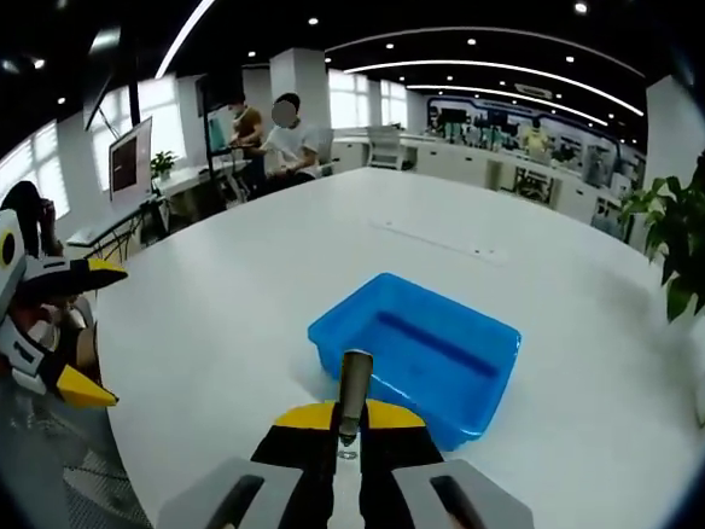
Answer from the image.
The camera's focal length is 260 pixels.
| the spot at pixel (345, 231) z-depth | 20.6 in |
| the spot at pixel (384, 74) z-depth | 180.5 in |
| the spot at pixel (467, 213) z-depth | 24.3 in |
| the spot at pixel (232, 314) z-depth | 12.3 in |
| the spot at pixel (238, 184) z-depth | 79.8 in |
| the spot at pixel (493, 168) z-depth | 90.0 in |
